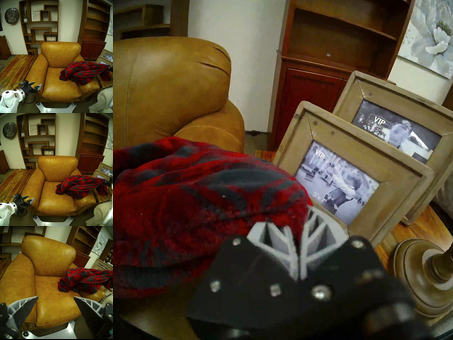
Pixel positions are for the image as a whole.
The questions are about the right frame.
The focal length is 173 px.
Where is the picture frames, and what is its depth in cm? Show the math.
Location: (354, 173)
Edges: (283, 138), (408, 211)
Apparent size = √((408 − 283)² + (211 − 138)²) = 145 px
True size ≈ 29.8 cm
Depth = focal length × true size / apparent size = 173 × 29.8 / 145 = 35.6 cm
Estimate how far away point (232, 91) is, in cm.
157.0
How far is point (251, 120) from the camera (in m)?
1.79
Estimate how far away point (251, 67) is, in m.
1.46
